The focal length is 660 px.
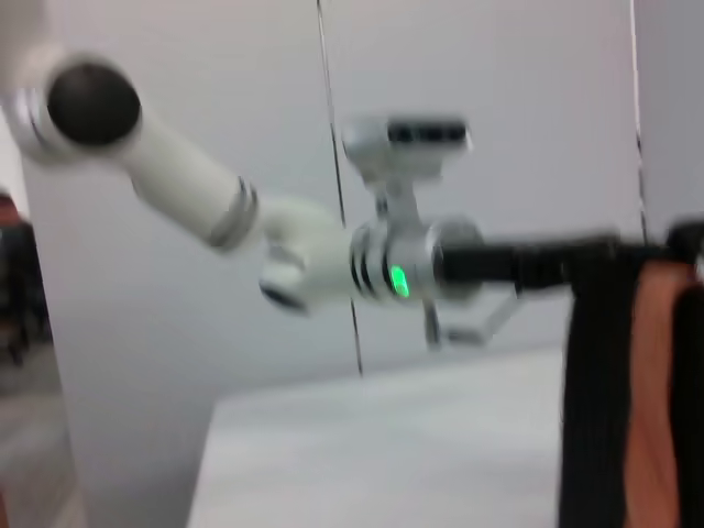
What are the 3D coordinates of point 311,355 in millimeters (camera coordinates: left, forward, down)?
(65, 917, 124)

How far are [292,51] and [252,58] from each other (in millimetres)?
51

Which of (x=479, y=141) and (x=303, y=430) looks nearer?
(x=303, y=430)

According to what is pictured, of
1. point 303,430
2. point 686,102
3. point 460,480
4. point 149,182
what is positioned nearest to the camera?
point 149,182

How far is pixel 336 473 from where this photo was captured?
1.975 ft

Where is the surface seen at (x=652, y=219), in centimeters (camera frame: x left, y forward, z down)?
(-40.2, 92.1, -6.4)

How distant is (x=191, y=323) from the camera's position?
0.891 m

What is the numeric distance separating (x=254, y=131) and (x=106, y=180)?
0.198m

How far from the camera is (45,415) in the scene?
2.862m

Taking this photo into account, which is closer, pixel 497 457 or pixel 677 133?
pixel 497 457

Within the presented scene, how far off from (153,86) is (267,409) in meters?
0.428

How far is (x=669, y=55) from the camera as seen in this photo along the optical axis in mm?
847

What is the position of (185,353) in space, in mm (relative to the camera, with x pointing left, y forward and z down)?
(233, 895, 118)

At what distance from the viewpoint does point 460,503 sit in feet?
1.724

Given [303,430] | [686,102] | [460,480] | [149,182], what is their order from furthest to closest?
[686,102] > [303,430] > [460,480] > [149,182]

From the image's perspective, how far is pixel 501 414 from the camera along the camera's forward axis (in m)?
0.706

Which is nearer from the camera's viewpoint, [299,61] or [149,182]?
[149,182]

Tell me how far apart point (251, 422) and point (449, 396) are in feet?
0.752

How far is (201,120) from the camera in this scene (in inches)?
33.73

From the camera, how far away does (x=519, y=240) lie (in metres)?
0.927

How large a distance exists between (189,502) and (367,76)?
62.4 cm

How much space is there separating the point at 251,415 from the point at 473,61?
535 millimetres

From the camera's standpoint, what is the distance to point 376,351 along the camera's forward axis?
92.6 centimetres
